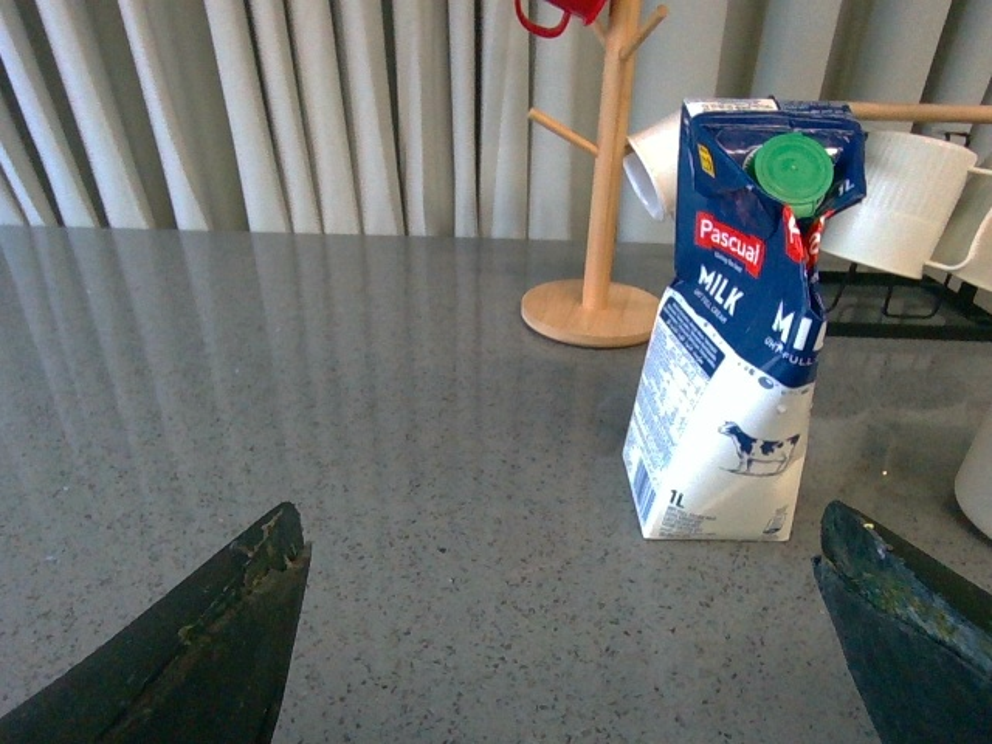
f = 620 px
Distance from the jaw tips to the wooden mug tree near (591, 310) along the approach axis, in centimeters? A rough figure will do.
I'd say 41 centimeters.
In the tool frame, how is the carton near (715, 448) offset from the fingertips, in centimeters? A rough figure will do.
Move 9 centimeters right, 9 centimeters down and 14 centimeters forward.
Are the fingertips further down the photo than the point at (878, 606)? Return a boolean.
False.
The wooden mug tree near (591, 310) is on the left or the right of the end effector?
Should be right.
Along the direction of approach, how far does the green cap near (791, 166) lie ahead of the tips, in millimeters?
That'd be 163 millimeters.
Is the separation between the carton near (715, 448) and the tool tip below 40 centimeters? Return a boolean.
true
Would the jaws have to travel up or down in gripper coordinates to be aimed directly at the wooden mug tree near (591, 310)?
It's down.
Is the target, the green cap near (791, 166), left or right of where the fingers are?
Right, I think.
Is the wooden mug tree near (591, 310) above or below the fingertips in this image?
The wooden mug tree near (591, 310) appears above the fingertips in the image.
